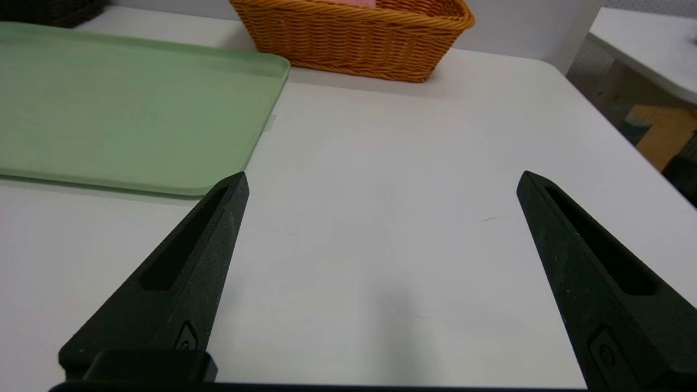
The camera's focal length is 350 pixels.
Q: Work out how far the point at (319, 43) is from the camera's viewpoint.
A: about 0.422 metres
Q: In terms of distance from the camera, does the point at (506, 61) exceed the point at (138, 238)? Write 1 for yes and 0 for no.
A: 1
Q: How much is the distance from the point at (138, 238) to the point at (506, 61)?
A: about 0.567 metres
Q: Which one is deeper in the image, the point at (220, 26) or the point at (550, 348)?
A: the point at (220, 26)
